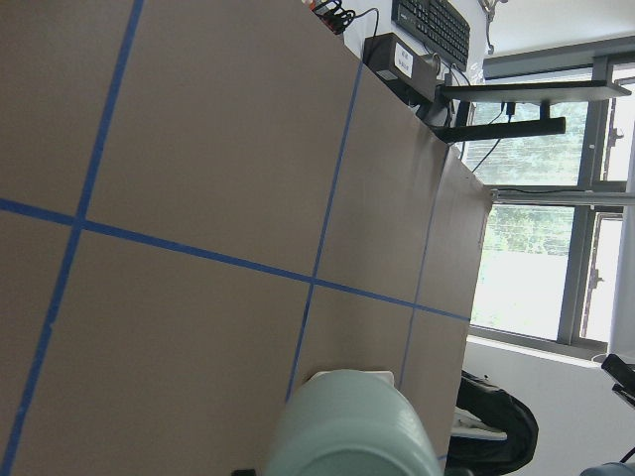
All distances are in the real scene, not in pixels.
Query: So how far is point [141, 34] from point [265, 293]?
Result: approximately 370 mm
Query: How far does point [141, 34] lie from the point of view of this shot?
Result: approximately 493 mm
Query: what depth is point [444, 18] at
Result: approximately 1258 mm
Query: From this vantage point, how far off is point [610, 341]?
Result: approximately 2176 mm
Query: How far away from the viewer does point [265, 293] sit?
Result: approximately 680 mm
